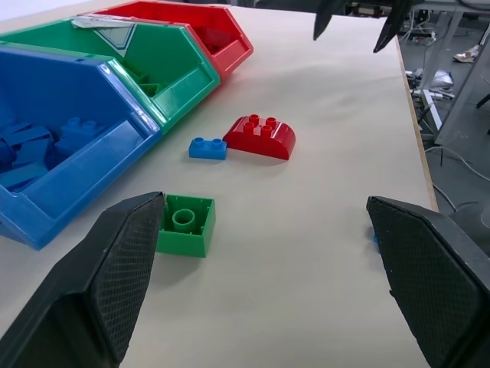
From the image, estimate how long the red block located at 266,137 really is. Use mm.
57mm
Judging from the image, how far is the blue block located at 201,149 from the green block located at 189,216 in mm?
88mm
